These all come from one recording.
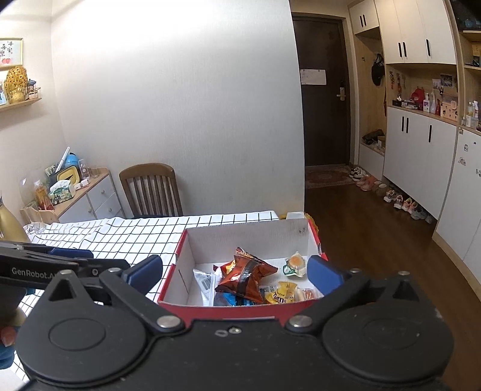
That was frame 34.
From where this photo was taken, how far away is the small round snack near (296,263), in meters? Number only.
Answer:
0.448
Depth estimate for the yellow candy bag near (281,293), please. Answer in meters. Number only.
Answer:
0.350
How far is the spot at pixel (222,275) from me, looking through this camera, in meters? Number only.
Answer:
0.415
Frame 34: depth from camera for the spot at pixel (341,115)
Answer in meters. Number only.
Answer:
2.588
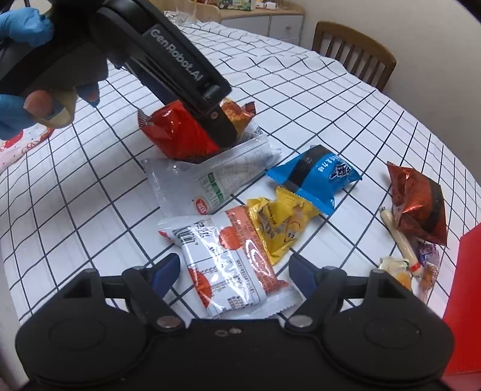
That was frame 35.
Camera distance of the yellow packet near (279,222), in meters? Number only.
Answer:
0.161
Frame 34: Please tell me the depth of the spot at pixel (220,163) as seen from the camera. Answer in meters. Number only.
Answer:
1.336
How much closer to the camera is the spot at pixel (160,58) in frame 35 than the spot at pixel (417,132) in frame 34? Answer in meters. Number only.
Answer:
1.311
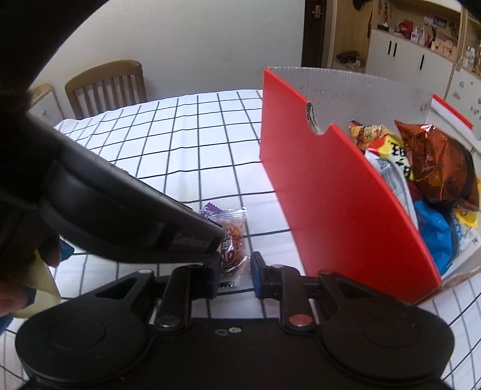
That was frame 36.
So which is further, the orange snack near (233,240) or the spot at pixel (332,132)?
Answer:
orange snack near (233,240)
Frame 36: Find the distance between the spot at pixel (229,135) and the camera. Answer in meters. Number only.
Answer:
0.289
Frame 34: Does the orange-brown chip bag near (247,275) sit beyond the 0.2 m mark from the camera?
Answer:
Yes.
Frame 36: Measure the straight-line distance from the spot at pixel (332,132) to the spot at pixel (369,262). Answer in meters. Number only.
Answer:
0.065
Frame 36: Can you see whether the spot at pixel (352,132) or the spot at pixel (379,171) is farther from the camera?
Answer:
spot at pixel (352,132)
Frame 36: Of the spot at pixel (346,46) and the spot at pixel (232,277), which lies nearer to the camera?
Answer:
spot at pixel (232,277)
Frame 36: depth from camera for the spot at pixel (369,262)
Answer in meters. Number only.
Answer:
0.083
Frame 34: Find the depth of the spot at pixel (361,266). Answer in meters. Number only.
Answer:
1.347
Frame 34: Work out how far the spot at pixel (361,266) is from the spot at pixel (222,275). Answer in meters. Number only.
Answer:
1.327
